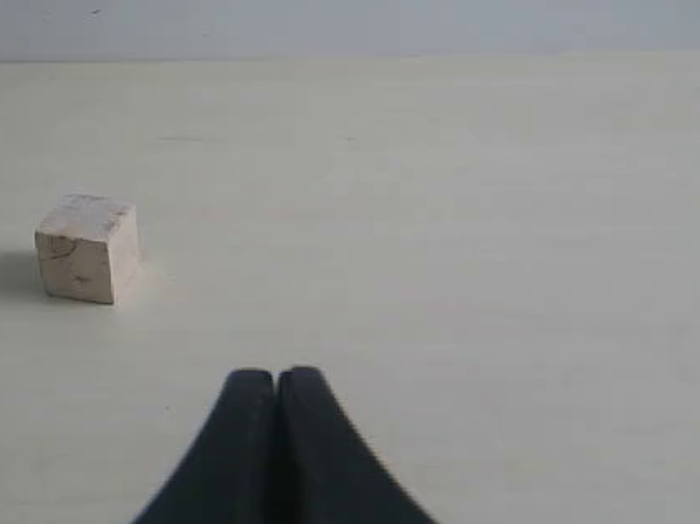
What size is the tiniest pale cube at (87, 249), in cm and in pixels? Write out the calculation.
Physical size ≈ 5.5 cm
Endpoints: (87, 195), (87, 301)
Apparent size = 301 - 195 = 106 px
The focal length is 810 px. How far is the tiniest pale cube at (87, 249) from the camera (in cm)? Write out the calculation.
Depth = focal length * physical size / apparent size = 810 * 5.5 / 106 = 42.0 cm
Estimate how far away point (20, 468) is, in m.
0.332
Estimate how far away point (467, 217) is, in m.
0.480
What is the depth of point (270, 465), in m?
0.094
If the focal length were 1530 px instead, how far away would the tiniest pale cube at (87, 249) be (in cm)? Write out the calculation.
Depth = focal length * physical size / apparent size = 1530 * 5.5 / 106 = 79.4 cm
